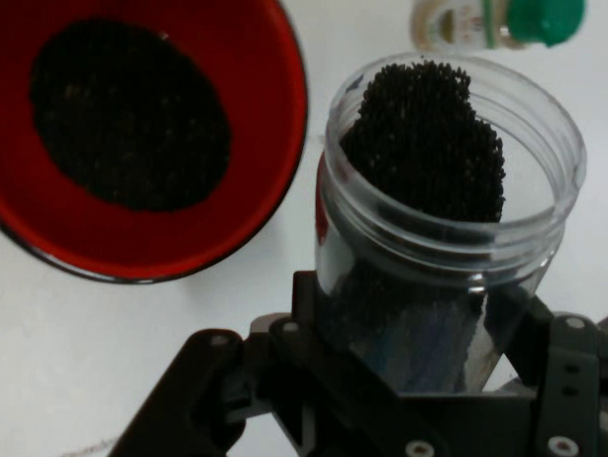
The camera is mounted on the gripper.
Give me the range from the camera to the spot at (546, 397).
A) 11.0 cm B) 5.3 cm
A) 11.0 cm
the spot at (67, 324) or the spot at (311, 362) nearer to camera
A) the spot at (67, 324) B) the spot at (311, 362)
B) the spot at (311, 362)
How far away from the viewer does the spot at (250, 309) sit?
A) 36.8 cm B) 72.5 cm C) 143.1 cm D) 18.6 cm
A) 36.8 cm
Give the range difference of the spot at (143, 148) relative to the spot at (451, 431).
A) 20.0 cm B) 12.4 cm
A) 20.0 cm
